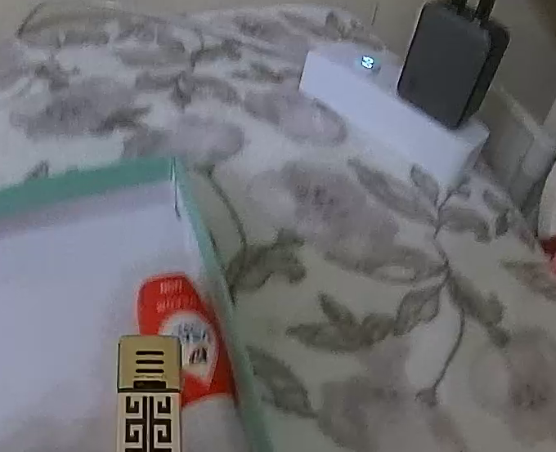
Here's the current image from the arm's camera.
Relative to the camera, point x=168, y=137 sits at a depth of 274 mm.
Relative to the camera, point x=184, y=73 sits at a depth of 323 mm.
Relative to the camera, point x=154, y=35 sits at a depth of 360 mm.
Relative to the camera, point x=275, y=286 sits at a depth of 215 mm.
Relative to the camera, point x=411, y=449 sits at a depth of 176 mm.
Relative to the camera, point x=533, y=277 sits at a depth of 256 mm.
